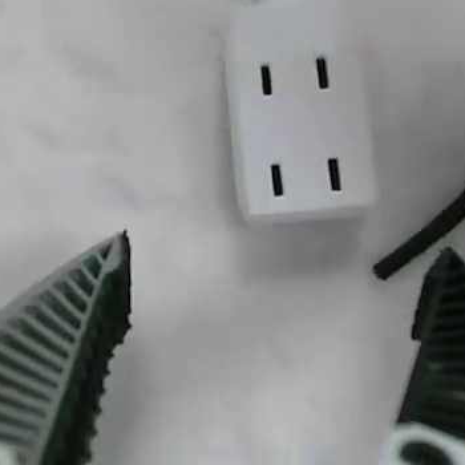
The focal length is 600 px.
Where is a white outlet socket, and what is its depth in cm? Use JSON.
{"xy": [292, 126], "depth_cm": 14.6}
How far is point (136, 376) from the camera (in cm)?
15.9
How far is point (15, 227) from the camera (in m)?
0.17
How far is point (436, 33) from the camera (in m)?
0.15
